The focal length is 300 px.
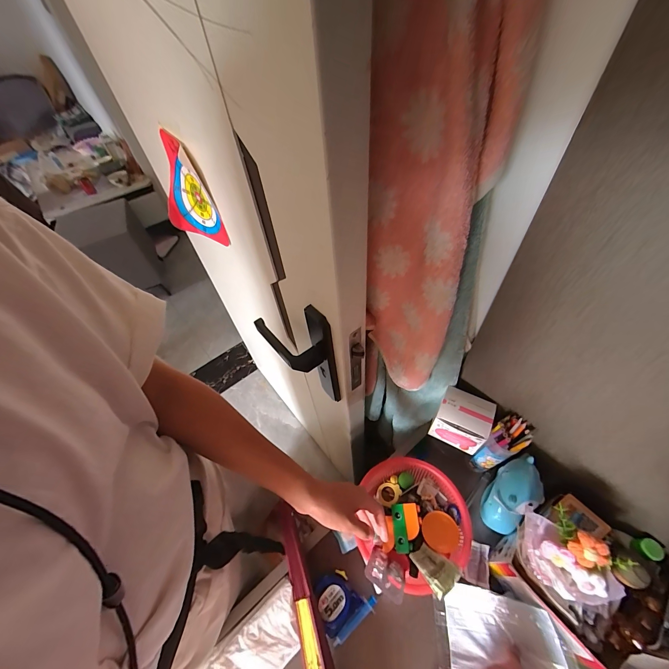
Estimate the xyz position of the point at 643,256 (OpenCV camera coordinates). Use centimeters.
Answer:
(25.5, -6.4, 24.4)

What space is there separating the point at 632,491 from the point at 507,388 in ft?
0.578

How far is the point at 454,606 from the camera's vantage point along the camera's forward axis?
43.5 centimetres

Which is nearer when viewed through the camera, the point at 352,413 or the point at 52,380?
the point at 52,380

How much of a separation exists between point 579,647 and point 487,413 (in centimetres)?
27.5

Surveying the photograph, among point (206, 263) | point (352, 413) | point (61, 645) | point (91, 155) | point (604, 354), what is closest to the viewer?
point (61, 645)

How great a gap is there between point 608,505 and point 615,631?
139 mm

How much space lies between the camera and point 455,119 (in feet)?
0.769

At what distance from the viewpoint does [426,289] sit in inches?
13.35

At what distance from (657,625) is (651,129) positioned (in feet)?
1.640

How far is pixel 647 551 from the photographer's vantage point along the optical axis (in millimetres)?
368

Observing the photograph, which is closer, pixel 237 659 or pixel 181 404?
pixel 181 404

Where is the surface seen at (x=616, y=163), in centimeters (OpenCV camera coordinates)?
(21.5, -13.0, 22.5)

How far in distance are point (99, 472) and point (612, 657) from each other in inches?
22.42

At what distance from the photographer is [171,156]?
1.697 ft

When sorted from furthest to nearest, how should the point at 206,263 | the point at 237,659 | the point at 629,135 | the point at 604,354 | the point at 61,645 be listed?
the point at 206,263
the point at 237,659
the point at 604,354
the point at 629,135
the point at 61,645

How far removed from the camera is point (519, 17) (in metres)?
0.198

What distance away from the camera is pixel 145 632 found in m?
0.252

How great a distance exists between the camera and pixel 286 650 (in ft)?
1.352

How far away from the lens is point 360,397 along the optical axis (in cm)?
55.0

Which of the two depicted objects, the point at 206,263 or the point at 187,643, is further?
the point at 206,263

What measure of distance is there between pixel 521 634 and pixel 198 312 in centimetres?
190.5

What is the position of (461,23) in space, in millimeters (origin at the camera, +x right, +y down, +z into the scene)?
(85, -207, 196)
